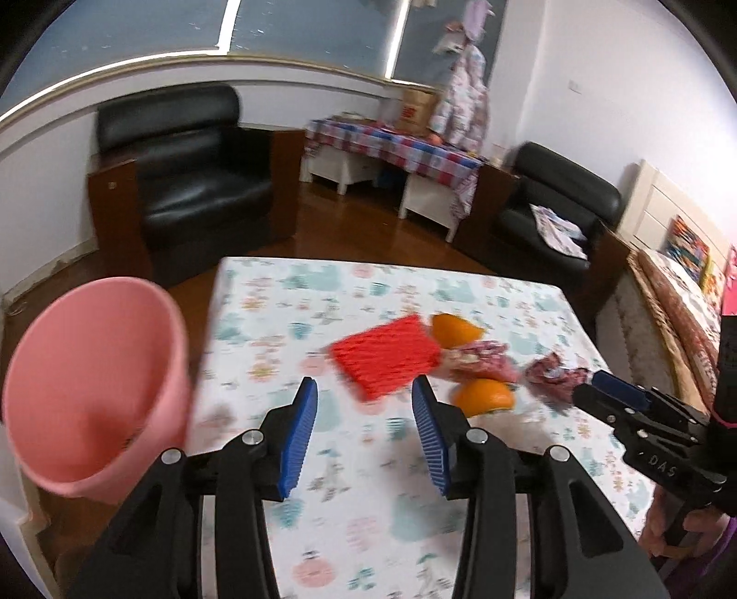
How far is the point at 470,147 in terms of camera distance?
1.66 meters

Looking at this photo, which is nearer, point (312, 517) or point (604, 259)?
point (312, 517)

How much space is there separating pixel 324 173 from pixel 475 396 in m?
2.13

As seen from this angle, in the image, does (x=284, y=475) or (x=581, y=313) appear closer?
(x=284, y=475)

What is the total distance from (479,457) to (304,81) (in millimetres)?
2182

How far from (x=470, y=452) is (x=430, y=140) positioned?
1811mm

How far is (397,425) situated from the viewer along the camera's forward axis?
215 millimetres

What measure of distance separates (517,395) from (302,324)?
0.23 metres

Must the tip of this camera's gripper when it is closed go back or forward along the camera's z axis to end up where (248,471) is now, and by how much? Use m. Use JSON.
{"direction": "back", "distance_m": 0.068}

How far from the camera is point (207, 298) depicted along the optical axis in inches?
37.34

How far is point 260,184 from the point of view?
1.01m

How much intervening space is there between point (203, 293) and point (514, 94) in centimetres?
221.5

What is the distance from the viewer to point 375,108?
2.13 m

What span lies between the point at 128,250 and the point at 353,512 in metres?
1.02

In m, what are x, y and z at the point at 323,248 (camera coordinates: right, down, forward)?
(-0.211, -0.315, 1.352)

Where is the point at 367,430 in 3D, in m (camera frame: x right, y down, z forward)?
(0.001, 0.091, 0.207)

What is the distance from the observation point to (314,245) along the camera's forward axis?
135.8 cm

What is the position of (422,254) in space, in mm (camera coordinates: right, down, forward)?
(303, -321, 1503)

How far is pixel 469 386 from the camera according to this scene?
238mm

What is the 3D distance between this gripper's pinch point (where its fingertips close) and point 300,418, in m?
0.04

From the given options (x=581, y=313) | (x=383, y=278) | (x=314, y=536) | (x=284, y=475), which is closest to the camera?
(x=284, y=475)

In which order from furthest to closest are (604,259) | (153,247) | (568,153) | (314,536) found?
(568,153) > (604,259) > (153,247) > (314,536)

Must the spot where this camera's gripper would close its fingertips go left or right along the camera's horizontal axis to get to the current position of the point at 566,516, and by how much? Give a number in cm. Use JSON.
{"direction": "right", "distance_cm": 4.9}

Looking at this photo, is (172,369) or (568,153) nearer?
(172,369)

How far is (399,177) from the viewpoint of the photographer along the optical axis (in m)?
2.12

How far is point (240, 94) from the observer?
1207 mm

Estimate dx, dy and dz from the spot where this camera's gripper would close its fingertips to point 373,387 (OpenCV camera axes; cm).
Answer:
(0.5, 2.4, 9.0)
